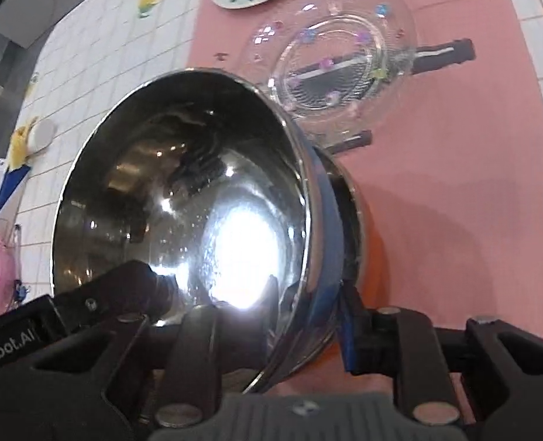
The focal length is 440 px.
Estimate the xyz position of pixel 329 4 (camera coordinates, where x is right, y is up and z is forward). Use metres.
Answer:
(0.044, 0.172, 0.318)

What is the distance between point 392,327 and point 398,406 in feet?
0.111

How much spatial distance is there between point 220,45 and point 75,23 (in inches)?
15.96

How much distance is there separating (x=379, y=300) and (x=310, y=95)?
152 mm

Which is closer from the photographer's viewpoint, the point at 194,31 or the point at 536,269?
the point at 536,269

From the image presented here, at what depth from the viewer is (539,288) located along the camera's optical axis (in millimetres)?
189

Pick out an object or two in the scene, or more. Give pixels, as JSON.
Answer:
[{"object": "clear glass plate", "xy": [333, 60]}]

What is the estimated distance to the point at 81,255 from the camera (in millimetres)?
177

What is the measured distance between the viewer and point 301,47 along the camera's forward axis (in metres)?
0.321

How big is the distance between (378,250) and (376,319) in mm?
150

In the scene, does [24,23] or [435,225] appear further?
[24,23]

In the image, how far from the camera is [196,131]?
175 mm

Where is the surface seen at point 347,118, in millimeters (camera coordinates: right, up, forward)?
(50, 67, 281)

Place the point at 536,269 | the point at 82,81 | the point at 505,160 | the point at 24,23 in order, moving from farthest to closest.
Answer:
the point at 24,23 → the point at 82,81 → the point at 505,160 → the point at 536,269

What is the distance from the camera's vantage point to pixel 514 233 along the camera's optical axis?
0.204 metres

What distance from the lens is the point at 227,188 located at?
18.4cm

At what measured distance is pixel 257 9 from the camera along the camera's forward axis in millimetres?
365

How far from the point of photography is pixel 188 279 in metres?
0.191
